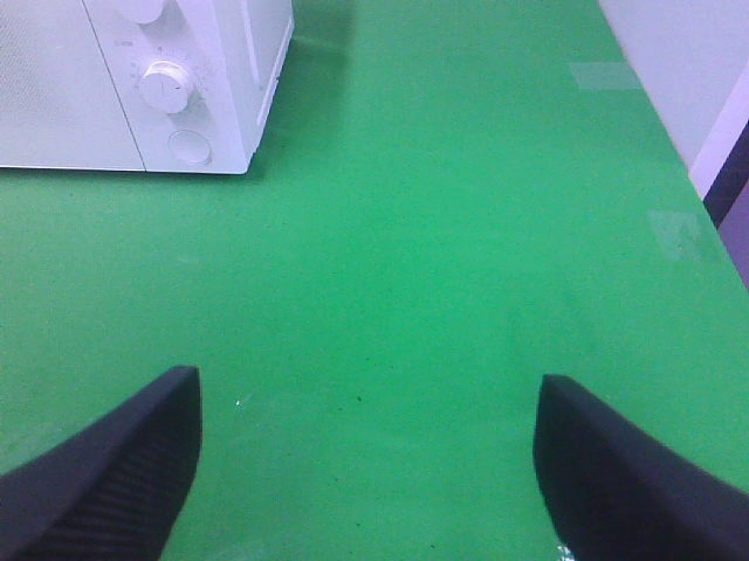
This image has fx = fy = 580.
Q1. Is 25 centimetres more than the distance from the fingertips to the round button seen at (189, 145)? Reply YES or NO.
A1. NO

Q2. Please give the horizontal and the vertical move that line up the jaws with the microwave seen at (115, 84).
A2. Left by 19.5 centimetres and up by 3.5 centimetres

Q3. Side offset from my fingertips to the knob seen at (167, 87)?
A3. Left by 14.8 centimetres

